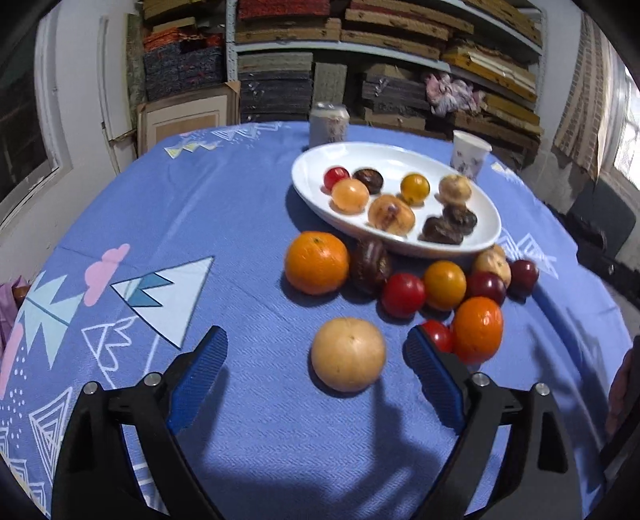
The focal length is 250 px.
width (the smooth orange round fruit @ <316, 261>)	4 centimetres
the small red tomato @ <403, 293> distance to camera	16 centimetres
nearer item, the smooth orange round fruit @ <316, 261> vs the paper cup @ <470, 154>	the smooth orange round fruit
